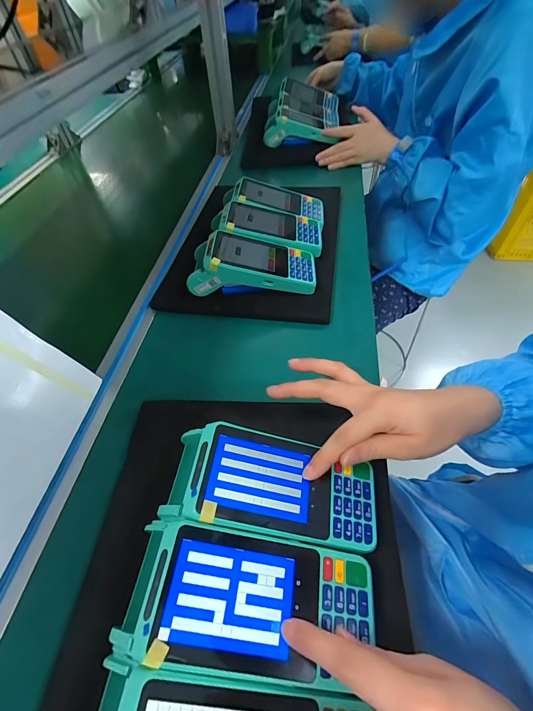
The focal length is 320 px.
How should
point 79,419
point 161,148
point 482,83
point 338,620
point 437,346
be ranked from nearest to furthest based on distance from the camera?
1. point 338,620
2. point 79,419
3. point 482,83
4. point 161,148
5. point 437,346

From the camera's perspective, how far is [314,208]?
1.720 ft

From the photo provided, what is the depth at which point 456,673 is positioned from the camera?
174 mm

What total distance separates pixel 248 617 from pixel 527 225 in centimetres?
164.2

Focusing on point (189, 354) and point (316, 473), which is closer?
point (316, 473)

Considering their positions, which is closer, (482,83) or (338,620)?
(338,620)

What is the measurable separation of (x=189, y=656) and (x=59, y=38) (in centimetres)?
92.5

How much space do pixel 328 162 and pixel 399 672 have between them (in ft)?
2.452

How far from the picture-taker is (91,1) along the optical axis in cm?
83.4

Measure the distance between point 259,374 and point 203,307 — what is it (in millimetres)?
125

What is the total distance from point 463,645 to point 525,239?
1545 millimetres

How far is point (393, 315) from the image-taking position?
0.807 m

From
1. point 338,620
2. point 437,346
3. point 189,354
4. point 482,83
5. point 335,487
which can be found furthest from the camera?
point 437,346

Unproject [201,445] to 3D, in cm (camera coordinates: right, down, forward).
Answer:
(-5.2, 7.2, 26.1)

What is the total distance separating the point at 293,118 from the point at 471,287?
1.324m

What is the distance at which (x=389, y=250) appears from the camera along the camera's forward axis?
79.2 cm

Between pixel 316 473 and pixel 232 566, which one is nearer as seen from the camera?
pixel 232 566

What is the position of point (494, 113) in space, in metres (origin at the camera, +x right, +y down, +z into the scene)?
(0.328, -0.348, 0.465)

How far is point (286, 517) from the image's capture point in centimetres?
24.1

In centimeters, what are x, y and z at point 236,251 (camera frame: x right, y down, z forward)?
(-4.0, -13.8, 42.7)

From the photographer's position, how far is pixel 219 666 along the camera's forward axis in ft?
0.611

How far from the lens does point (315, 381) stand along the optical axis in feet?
0.916

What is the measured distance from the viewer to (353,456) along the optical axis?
0.818 feet
